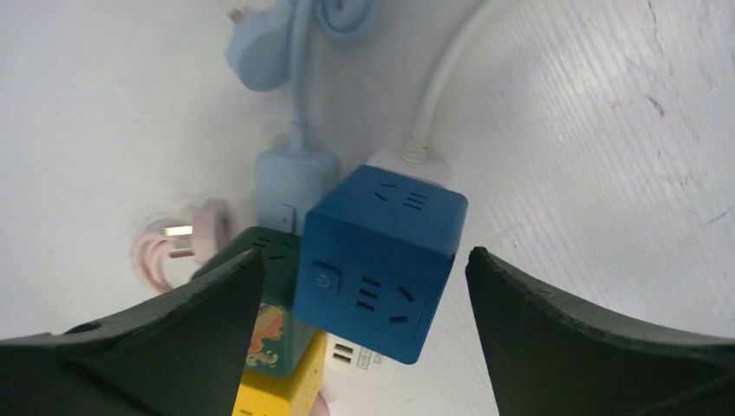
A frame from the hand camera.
After rotating this photo by 180 degrees, is the yellow cube seen at 271,396 to the left or right of the blue cube plug seen at 387,221? Return JSON. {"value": "right"}
If a divider is placed between the yellow cube seen at 271,396 and the blue cube plug seen at 387,221, on which side of it in the image does the yellow cube seen at 271,396 end up, right or left? Return JSON. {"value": "left"}
